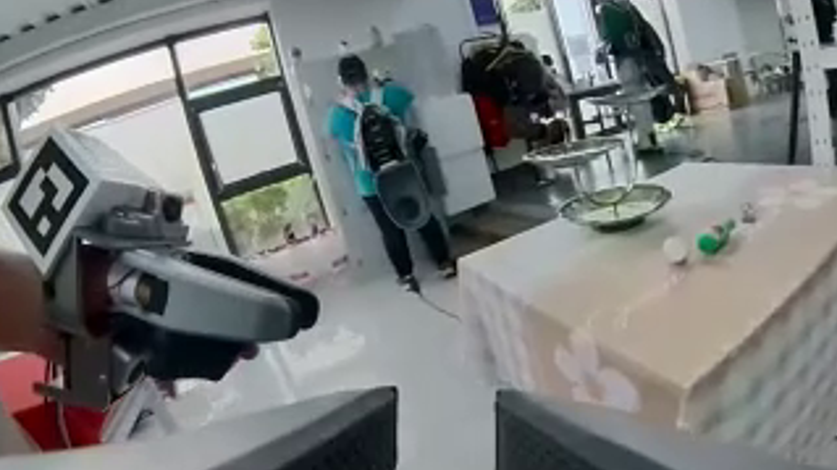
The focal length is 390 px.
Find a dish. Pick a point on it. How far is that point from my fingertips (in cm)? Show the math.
Where the fingertips would meet: at (428, 388), depth ≈ 10.7 cm
Dish: at (617, 208), depth ≈ 81.7 cm
Ahead = object depth − fingertip depth = 81.7 − 10.7 = 71.0 cm
Right of the fingertips ≈ 36.1 cm
Down from the fingertips ≈ -3.9 cm
Total distance = √(ahead² + right² + down²) = √(71.0² + 36.1² + (-3.9)²) = 79.7 cm
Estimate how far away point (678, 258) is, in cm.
56.6
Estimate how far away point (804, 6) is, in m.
0.700
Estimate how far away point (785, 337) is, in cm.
40.4
